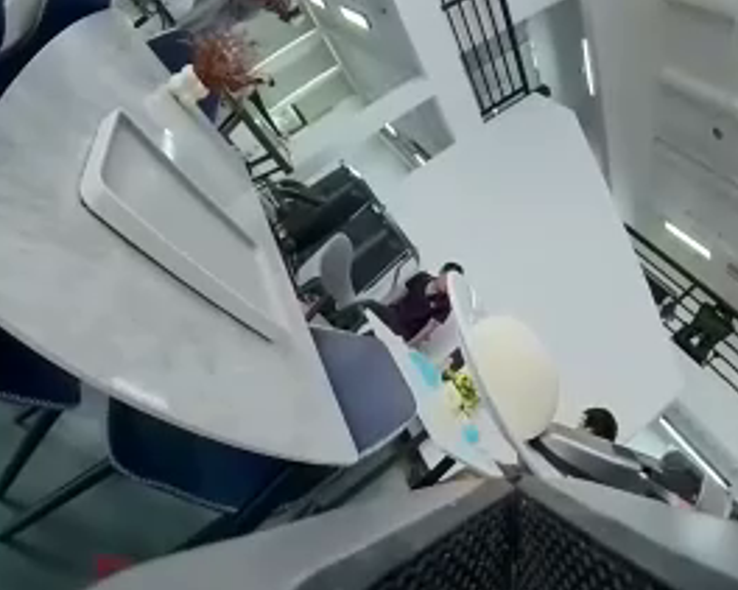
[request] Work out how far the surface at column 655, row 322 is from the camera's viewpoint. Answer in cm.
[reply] The camera is 268.4 centimetres from the surface at column 655, row 322.
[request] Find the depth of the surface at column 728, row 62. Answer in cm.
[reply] It's about 375.8 centimetres away.
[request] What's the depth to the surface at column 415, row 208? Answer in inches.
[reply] Maybe 176.7 inches.
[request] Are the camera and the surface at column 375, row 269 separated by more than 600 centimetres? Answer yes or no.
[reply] no
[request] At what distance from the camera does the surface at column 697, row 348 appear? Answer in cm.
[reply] The camera is 384.4 centimetres from the surface at column 697, row 348.
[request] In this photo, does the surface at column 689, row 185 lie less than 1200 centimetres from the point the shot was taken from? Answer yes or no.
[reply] yes
